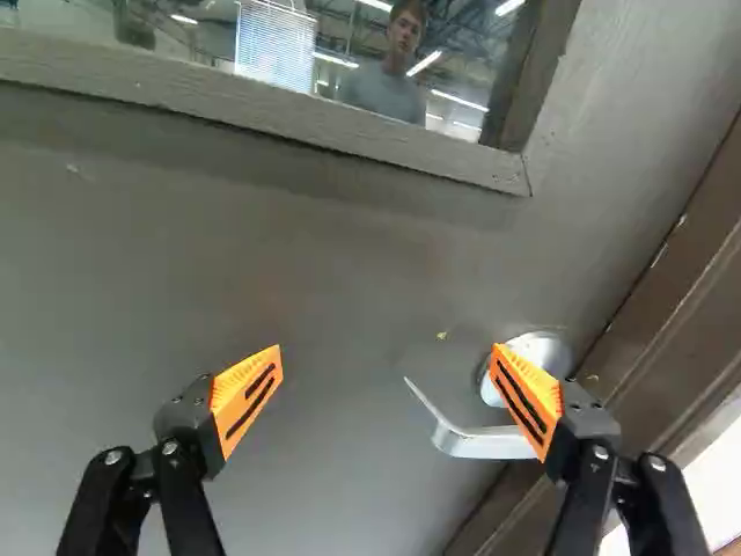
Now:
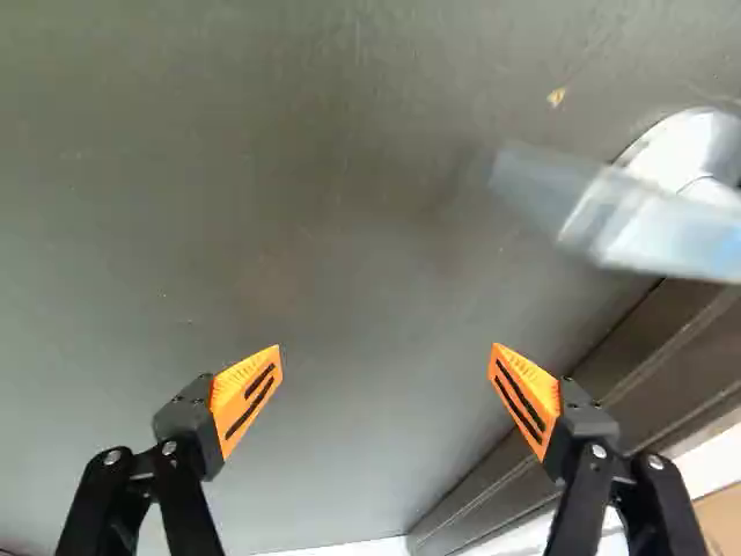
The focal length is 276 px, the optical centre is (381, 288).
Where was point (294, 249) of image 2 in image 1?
[281, 411]
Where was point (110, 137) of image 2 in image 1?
[177, 360]
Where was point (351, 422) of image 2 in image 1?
[313, 530]
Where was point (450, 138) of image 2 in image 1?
[382, 355]
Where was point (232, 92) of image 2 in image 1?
[256, 341]
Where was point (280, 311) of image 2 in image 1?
[265, 448]
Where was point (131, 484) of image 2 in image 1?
on the gripper
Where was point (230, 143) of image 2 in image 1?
hidden
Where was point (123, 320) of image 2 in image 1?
hidden
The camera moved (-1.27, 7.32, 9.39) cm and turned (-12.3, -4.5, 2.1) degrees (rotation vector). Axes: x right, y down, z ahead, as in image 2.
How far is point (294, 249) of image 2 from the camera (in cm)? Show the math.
Same point in image 1: (281, 411)
Lens distortion: small
Corrected for the turn = (281, 411) rotated by (12.3, 4.5, -2.1) degrees = (314, 346)
Disparity in y = 346 - 249 = 97 px
Pixels from centre = 346 - 288 = 58 px
Depth = (focal length × move down - pixels from centre × move ahead) / disparity = (276 × 7.32 - 58 × 9.39) / 97 = (2020.32 - 544.62) / 97 = 1475.7 / 97 = 15.2 cm
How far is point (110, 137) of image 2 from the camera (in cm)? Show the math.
Same point in image 1: (177, 360)
Lens distortion: too large to triangulate
Depth by eye ≈ 10.8 cm
